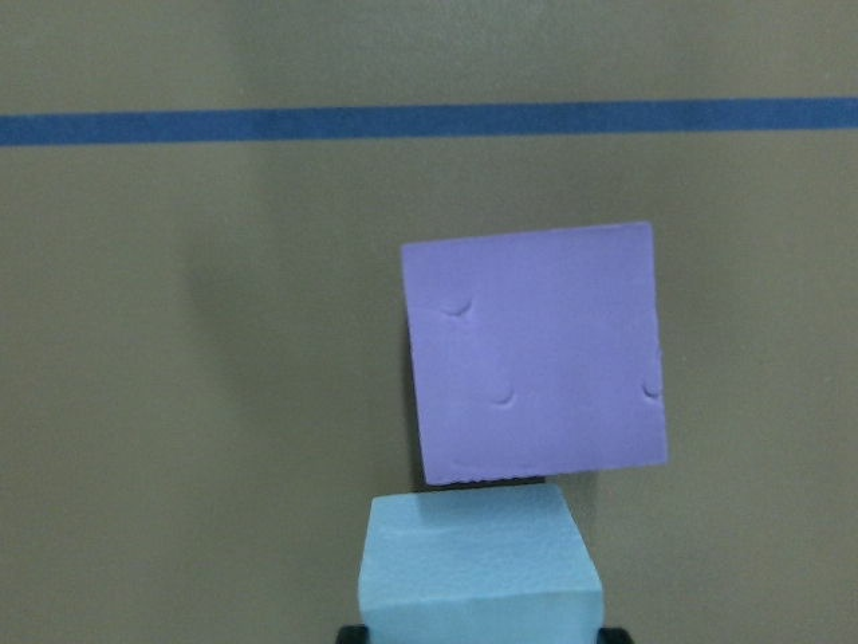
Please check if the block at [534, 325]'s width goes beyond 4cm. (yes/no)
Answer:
yes
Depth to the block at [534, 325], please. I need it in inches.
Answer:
6.0in
